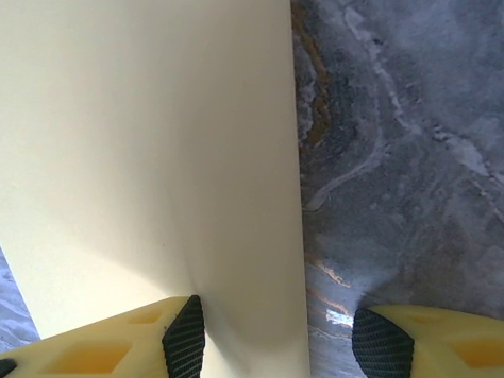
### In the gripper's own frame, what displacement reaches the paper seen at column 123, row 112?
left: 0.032m; up: 0.045m; forward: 0.008m

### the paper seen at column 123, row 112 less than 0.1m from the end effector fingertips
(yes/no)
yes

